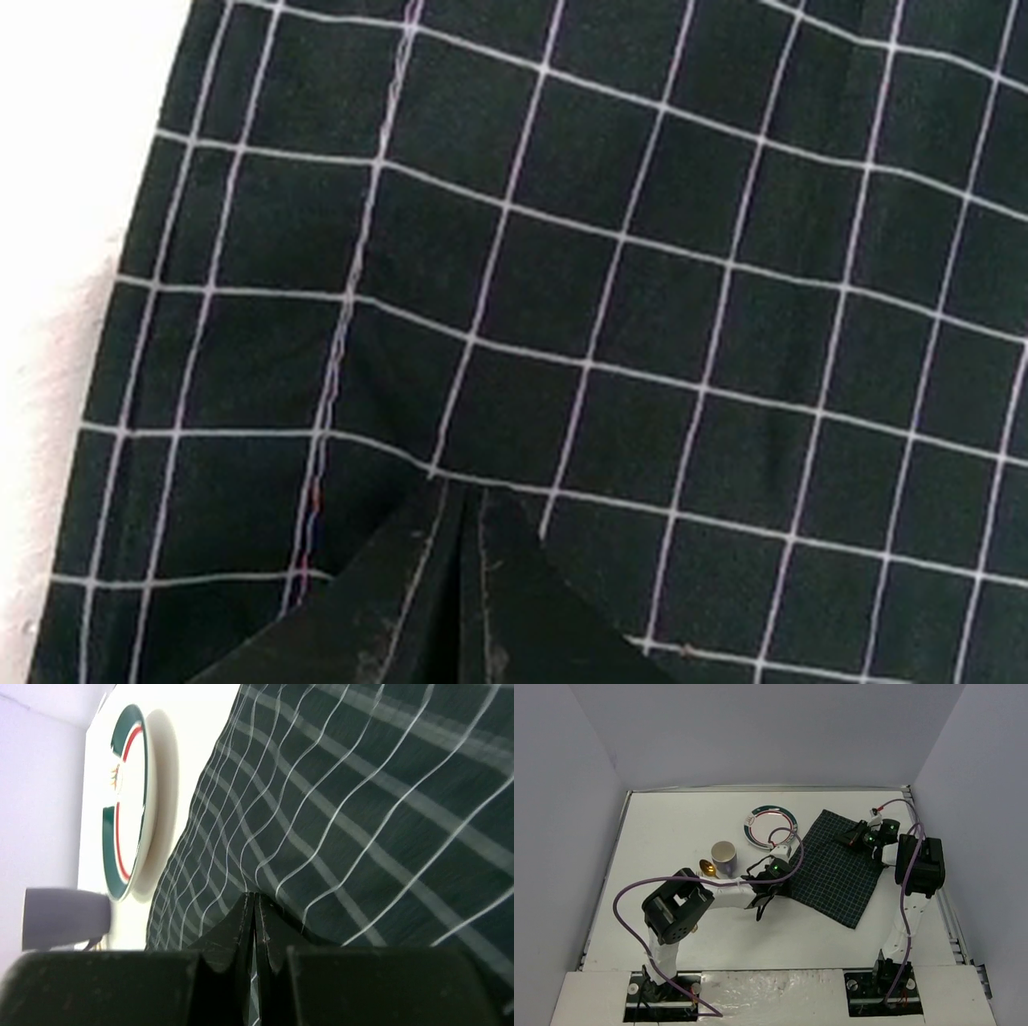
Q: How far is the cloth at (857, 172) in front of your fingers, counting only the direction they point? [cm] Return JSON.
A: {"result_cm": 3.7}
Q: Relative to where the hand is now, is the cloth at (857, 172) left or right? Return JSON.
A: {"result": "right"}
